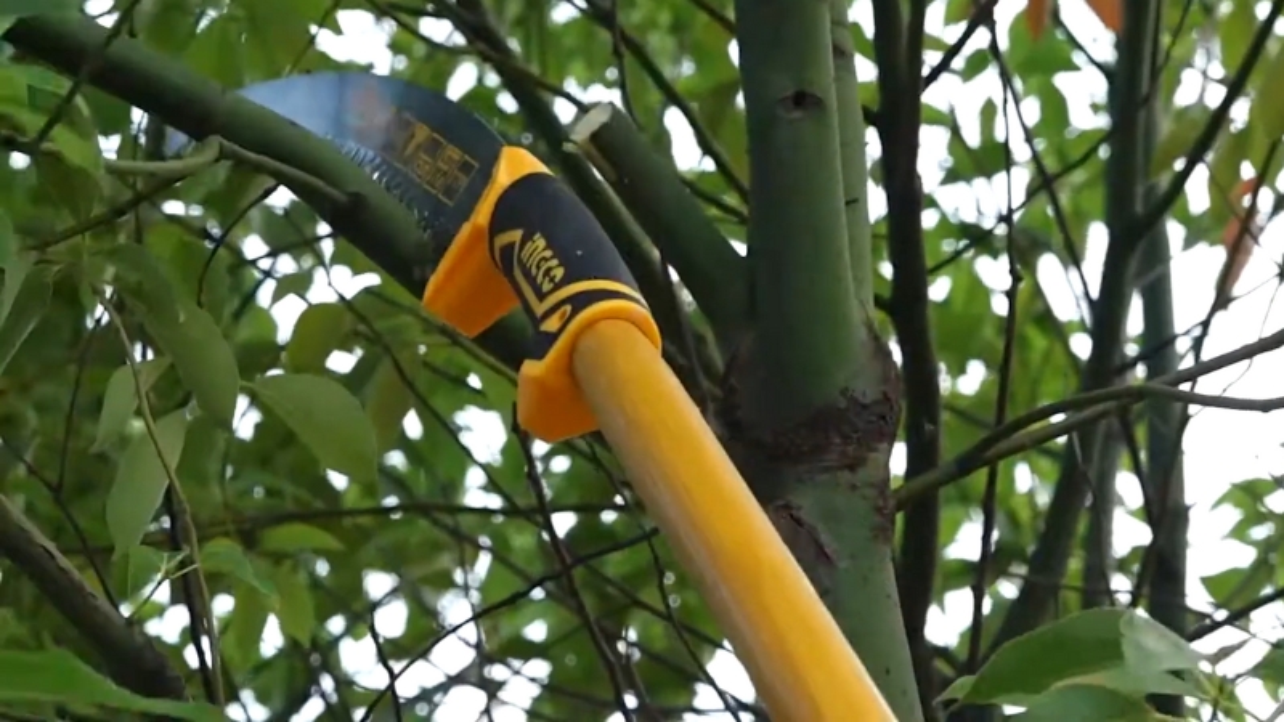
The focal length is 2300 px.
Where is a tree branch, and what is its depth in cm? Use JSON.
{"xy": [668, 220], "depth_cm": 130.9}
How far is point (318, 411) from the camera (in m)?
1.424
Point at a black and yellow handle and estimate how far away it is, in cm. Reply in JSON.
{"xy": [543, 281], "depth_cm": 106.9}
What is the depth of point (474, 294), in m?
1.168
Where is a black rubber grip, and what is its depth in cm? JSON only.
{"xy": [556, 255], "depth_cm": 106.9}
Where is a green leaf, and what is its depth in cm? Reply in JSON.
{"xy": [178, 331], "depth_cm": 133.0}
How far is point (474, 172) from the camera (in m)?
1.183
